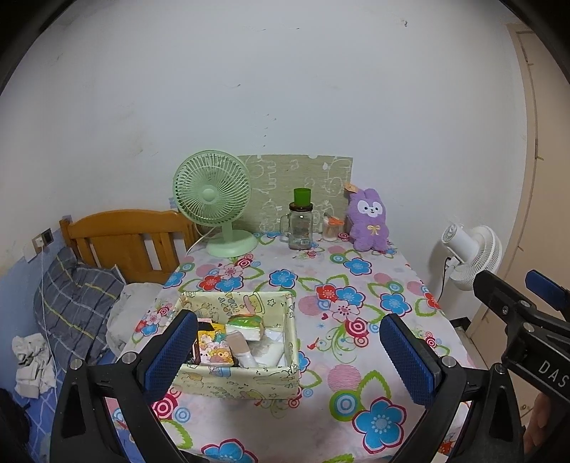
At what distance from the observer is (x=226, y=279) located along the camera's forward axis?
56.1cm

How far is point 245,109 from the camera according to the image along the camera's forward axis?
0.618 m

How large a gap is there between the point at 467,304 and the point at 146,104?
202.9cm

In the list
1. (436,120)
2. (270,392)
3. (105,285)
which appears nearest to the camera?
(270,392)

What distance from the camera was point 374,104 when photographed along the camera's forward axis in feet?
1.964

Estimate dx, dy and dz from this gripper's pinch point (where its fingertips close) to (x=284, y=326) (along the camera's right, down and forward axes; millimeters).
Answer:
(-4, 94, 219)

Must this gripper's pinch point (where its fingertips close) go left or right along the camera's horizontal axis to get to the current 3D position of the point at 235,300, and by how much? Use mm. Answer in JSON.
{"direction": "left", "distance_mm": 89}

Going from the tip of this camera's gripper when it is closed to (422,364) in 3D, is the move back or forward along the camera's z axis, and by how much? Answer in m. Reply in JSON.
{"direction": "back", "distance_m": 0.065}

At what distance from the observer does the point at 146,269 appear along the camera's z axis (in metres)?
0.884

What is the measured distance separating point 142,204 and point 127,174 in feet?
0.499

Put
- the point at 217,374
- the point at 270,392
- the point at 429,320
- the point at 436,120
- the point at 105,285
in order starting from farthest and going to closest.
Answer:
the point at 105,285, the point at 436,120, the point at 429,320, the point at 270,392, the point at 217,374

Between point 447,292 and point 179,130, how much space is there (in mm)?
1523

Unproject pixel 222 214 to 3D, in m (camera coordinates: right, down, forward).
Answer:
(-0.175, -0.092, 0.572)

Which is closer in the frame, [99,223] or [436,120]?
[436,120]

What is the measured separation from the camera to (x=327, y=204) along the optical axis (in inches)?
30.71

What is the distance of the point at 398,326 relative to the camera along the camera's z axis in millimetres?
93

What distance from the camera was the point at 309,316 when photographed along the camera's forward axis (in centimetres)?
44.7

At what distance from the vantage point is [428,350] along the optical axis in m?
0.071

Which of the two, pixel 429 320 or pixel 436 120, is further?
pixel 436 120

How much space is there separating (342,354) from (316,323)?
3.62 inches

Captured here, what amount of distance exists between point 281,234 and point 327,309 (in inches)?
15.93

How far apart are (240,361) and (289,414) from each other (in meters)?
0.112

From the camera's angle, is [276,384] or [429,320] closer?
[276,384]

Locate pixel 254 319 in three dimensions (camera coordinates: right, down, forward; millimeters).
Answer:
(-51, 111, 330)

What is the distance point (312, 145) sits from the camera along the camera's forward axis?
0.681m

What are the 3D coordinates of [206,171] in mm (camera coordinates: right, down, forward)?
(-203, -193, 499)

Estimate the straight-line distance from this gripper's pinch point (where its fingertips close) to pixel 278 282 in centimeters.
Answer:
42.5
